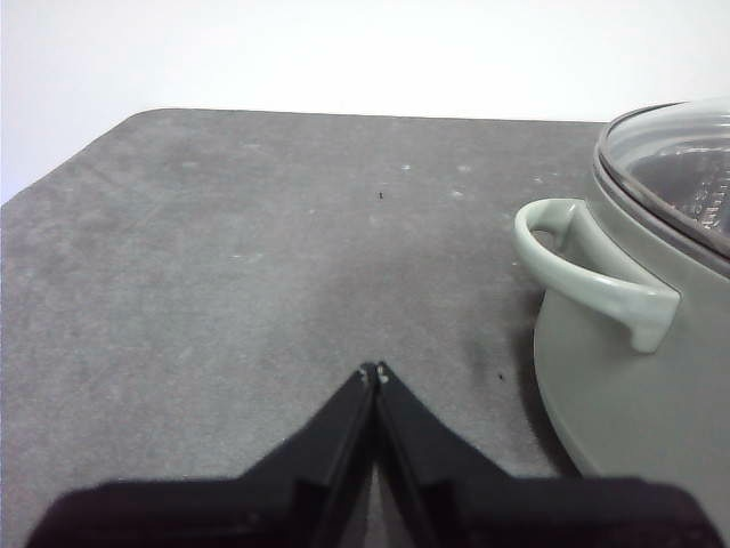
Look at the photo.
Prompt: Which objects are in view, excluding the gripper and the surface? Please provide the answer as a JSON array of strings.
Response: ["grey-green pot-like vessel with a side handle", "transparent lid"]

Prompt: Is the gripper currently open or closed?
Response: The gripper is closed, with its fingertips together.

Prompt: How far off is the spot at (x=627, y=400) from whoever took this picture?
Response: about 19.6 centimeters

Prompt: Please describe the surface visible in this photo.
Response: A dark grey, mottled surface

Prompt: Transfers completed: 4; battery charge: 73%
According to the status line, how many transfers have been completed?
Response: 4 transfers

